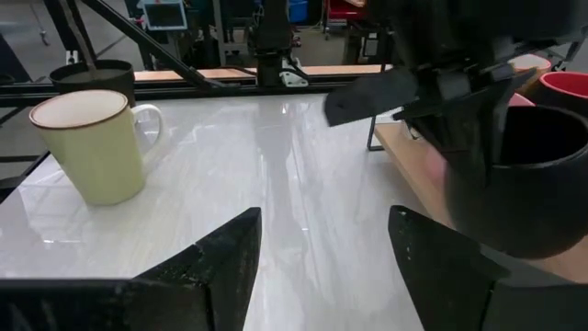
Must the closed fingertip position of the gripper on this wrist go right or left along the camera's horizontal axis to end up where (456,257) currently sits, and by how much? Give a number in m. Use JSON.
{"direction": "right", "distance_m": 0.026}

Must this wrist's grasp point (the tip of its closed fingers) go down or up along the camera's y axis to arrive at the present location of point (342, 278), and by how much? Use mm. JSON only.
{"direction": "down", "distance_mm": 93}

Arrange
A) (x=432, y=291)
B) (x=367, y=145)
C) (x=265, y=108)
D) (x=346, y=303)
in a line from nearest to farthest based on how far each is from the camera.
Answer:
(x=432, y=291)
(x=346, y=303)
(x=367, y=145)
(x=265, y=108)

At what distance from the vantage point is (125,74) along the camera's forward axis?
0.487 metres

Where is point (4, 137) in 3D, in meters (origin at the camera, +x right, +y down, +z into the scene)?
(-2.317, -0.238, 2.331)

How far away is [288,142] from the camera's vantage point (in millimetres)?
498

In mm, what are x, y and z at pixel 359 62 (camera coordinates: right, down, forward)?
(609, -999, 2837)

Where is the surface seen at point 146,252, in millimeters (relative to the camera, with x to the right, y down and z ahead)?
(-162, 92, 319)

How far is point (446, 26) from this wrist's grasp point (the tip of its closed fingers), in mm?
140

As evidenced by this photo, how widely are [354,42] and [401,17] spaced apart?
2.910 metres

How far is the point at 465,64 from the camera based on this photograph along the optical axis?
17.6cm

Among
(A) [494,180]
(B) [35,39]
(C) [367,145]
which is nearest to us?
(A) [494,180]

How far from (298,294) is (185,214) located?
0.564ft

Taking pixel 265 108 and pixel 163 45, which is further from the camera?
pixel 163 45

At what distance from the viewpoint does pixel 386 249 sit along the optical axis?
32.8cm

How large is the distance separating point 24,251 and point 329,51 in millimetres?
3591

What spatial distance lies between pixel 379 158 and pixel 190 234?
296 mm

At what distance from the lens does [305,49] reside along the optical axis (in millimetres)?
3529

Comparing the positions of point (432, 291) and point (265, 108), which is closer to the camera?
point (432, 291)

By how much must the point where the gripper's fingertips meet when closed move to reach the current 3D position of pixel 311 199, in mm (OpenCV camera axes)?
(10, 23, 281)

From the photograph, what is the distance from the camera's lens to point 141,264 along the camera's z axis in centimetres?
30.6

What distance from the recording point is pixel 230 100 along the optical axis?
0.626 m

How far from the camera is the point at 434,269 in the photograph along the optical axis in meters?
0.077

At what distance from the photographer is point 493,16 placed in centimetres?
15.4

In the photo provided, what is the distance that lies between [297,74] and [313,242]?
432 millimetres

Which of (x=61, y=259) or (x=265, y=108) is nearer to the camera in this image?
(x=61, y=259)

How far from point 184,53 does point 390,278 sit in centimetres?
283.2
